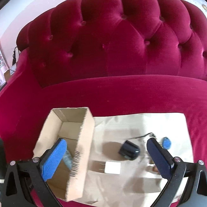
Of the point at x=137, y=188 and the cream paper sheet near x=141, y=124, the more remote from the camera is the cream paper sheet near x=141, y=124.
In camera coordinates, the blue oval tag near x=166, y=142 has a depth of 0.189 metres.
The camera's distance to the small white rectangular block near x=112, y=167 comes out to 0.167 metres.
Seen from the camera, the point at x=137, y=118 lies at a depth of 0.240 metres.
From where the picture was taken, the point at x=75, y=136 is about 0.250 metres away.
